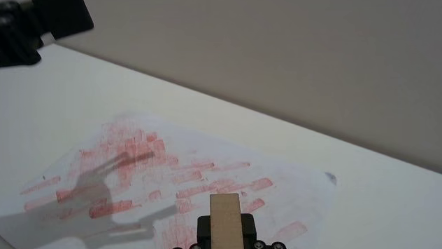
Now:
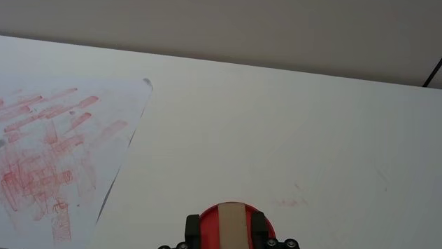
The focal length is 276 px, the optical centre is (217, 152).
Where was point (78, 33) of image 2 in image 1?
[256, 99]
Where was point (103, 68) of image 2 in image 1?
[279, 145]
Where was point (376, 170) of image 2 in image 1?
out of view
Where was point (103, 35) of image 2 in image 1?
[281, 106]
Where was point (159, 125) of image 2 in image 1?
[348, 244]
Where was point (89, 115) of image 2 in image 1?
[263, 203]
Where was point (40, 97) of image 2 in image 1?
[213, 165]
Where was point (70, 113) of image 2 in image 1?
[242, 194]
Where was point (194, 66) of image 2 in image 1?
[391, 169]
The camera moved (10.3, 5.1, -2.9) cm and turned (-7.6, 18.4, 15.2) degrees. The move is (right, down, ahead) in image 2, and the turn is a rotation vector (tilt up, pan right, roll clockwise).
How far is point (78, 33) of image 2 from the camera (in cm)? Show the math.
Match in image 1: (256, 99)
Lens distortion: small
With the camera's turn undone = (256, 99) rotated by (7.6, -18.4, -15.2) degrees = (146, 62)
Disparity in x = 146 - 78 = 68 px
Pixels from centre = 146 - 217 = -71 px
Depth = (focal length * move right - pixels from centre * move ahead) / disparity = (276 * 10.3 - (-71) * (-2.9)) / 68 = (2842.8 - 205.9) / 68 = 2636.9 / 68 = 38.8 cm
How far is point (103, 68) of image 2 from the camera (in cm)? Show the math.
Match in image 1: (279, 145)
Lens distortion: small
With the camera's turn undone = (279, 145) rotated by (7.6, -18.4, -15.2) degrees = (182, 104)
Disparity in x = 182 - 103 = 79 px
Pixels from centre = 182 - 217 = -35 px
Depth = (focal length * move right - pixels from centre * move ahead) / disparity = (276 * 10.3 - (-35) * (-2.9)) / 79 = (2842.8 - 101.5) / 79 = 2741.3 / 79 = 34.7 cm
